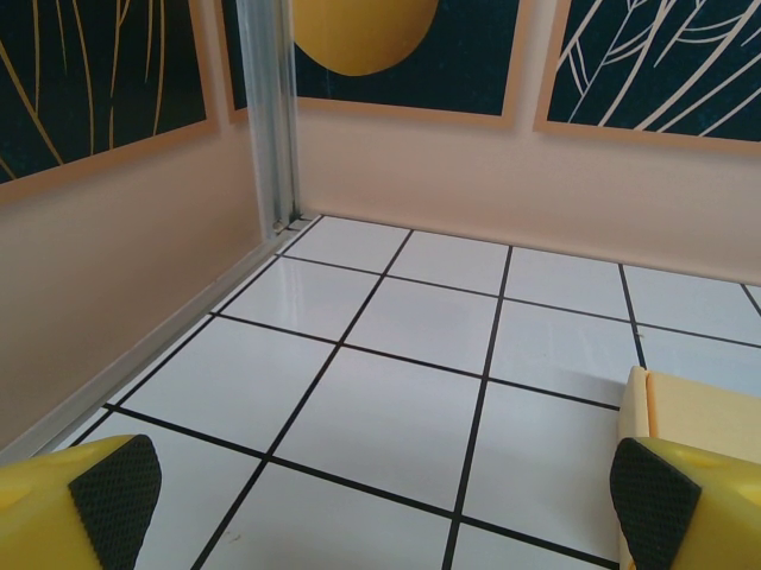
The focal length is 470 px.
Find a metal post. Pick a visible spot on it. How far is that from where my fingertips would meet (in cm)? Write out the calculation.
Where the fingertips would meet: pixel (385, 458), depth ~ 9.4 cm
Metal post: pixel (271, 113), depth ~ 48.4 cm
Ahead = object depth - fingertip depth = 48.4 - 9.4 = 39.0 cm
Right of the fingertips ~ -11.1 cm
Down from the fingertips ~ -21.4 cm
Total distance = sqrt(ahead**2 + right**2 + down**2) = sqrt(39.0**2 + (-11.1)**2 + (-21.4)**2) = 45.8 cm
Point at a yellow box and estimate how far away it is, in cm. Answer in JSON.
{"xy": [702, 410], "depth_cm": 22.2}
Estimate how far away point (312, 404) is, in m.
0.276
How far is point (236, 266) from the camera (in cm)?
44.5
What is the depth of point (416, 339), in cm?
33.2
